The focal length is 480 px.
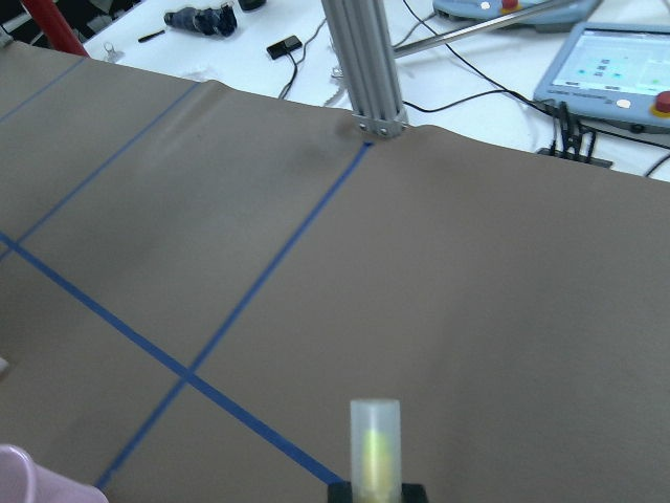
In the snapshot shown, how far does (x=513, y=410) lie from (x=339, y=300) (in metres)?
0.19

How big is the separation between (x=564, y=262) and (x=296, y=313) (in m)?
0.27

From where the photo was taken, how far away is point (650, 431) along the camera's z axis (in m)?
0.35

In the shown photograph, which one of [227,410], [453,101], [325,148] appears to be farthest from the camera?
[453,101]

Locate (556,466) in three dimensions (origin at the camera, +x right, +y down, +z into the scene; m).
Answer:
(0.160, 0.157, 0.348)

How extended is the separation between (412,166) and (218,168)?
0.955ft

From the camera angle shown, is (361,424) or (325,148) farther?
(325,148)

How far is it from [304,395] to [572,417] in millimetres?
220

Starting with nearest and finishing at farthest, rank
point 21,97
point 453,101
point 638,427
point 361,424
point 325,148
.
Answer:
point 361,424 → point 638,427 → point 325,148 → point 453,101 → point 21,97

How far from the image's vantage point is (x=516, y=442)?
36.5 cm

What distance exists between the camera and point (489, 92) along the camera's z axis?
829mm

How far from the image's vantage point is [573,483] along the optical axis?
13.33 inches

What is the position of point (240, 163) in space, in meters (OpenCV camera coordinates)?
(-0.138, -0.125, 0.703)

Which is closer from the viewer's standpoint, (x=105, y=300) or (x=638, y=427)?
(x=638, y=427)

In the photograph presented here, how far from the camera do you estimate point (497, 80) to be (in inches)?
33.26

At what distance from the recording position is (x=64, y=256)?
0.67 meters

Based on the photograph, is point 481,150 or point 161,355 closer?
point 161,355

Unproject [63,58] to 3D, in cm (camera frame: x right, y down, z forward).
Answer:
(-68.4, -48.2, 121.0)

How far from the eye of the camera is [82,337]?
22.05 inches

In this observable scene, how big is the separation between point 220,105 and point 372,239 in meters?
0.45

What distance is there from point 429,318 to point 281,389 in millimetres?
154

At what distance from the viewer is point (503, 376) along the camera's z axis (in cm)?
40.1

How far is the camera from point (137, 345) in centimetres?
53.0
